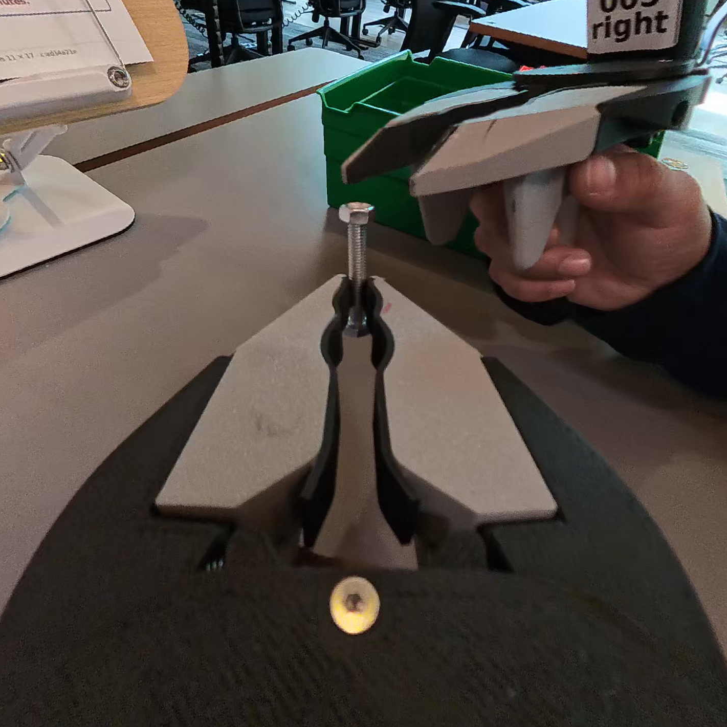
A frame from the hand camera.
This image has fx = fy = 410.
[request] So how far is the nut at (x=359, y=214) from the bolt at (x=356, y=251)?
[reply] 1.2 cm
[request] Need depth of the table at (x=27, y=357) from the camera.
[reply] 23.7 cm
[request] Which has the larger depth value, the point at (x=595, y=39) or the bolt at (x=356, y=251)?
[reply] The point at (x=595, y=39)
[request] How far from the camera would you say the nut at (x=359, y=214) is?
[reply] 12.0 cm
